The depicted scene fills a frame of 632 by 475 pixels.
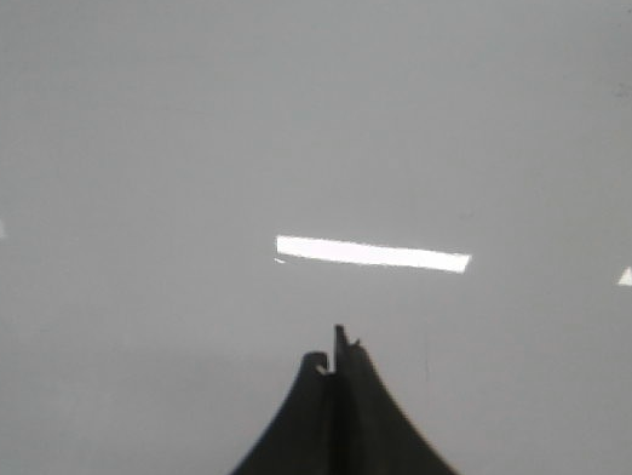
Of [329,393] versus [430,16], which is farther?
[430,16]

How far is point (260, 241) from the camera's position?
0.375 m

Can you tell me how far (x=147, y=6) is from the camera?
1.298 feet

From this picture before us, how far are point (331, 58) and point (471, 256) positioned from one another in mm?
157

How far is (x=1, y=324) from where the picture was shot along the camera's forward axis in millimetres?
370

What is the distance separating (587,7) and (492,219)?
157 millimetres

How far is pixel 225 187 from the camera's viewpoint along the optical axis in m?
0.379

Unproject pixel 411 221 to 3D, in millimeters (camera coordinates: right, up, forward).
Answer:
(60, 10, 375)

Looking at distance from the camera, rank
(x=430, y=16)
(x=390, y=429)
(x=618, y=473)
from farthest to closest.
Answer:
1. (x=430, y=16)
2. (x=618, y=473)
3. (x=390, y=429)

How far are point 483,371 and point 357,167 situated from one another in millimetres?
148

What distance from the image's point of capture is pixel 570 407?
1.180 ft

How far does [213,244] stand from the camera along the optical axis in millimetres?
375

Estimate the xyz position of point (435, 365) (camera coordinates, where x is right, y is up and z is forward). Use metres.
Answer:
(0.073, -0.078, 0.364)

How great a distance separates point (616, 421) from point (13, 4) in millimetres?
462

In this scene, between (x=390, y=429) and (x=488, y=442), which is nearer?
(x=390, y=429)

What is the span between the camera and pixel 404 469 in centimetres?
7.4

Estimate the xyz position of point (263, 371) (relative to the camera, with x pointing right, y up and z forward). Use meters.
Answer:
(-0.032, -0.081, 0.365)

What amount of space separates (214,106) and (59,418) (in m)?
0.213

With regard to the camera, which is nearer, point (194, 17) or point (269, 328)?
point (269, 328)

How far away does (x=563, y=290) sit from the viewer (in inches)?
14.50

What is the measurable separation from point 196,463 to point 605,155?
1.039 feet

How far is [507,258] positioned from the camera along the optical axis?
371 mm

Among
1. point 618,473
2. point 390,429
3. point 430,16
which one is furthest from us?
point 430,16
